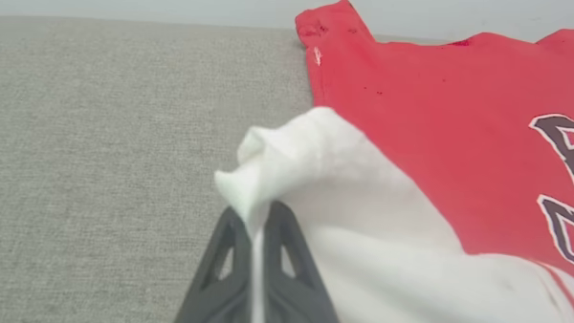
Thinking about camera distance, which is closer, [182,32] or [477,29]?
[182,32]

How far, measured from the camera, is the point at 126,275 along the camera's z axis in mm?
188

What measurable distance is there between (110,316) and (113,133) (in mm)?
121

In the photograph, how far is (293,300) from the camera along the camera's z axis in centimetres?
7.3

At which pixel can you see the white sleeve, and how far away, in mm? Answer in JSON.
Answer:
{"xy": [333, 171], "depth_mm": 94}

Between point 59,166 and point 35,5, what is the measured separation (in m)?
0.43

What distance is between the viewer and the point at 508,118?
312 mm

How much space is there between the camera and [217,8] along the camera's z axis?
593 millimetres

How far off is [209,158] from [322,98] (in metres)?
0.10

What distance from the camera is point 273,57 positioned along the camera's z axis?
1.217 ft

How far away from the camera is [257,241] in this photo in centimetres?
8.5

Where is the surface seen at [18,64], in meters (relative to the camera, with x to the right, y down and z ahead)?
(-0.191, -0.069, 0.326)

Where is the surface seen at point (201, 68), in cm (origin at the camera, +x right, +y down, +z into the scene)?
(-6.3, -6.8, 34.1)

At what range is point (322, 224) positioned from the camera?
0.10 m

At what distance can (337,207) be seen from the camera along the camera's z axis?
0.333ft

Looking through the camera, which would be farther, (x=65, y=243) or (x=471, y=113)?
(x=471, y=113)

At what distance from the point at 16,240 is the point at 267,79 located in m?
0.19

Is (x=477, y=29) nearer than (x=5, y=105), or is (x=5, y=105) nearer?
(x=5, y=105)
